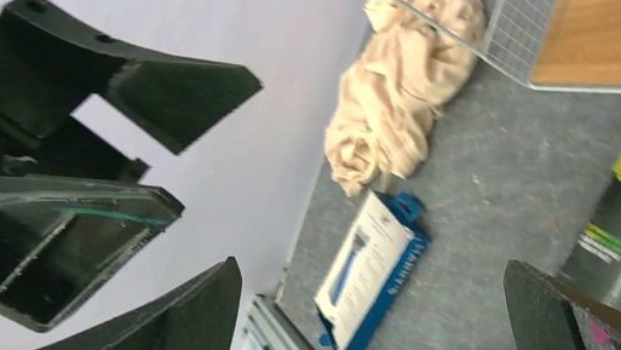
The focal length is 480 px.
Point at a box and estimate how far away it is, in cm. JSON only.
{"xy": [384, 244], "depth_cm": 59.2}
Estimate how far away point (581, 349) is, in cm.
9.5
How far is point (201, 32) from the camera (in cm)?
75.4
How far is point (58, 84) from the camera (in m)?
0.230
